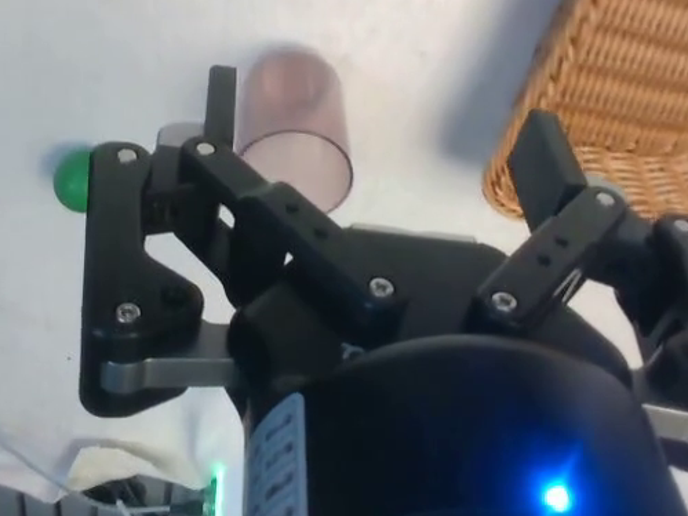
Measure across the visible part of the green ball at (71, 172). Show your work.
True size ≈ 4.0 cm
Endpoints: (69, 209), (73, 151)
Apparent size = sqrt((73 - 69)^2 + (209 - 151)^2) = 58 px
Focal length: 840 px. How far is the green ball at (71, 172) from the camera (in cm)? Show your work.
Distance = focal length * true size / apparent size = 840 * 4.0 / 58 = 57.9 cm
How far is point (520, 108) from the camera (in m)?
0.485
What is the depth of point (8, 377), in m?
0.782
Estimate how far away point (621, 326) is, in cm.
71.3
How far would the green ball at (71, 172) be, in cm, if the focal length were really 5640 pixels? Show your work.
Distance = focal length * true size / apparent size = 5640 * 4.0 / 58 = 389.0 cm
